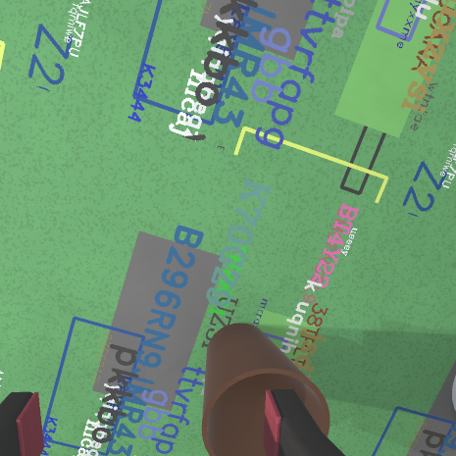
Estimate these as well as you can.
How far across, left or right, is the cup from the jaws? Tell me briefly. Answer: It comes to 58 mm right.
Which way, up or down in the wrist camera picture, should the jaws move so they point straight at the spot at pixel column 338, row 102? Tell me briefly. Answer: Shift up.
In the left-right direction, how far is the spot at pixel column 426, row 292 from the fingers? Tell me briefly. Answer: It's 198 mm right.
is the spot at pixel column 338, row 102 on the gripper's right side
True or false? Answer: True
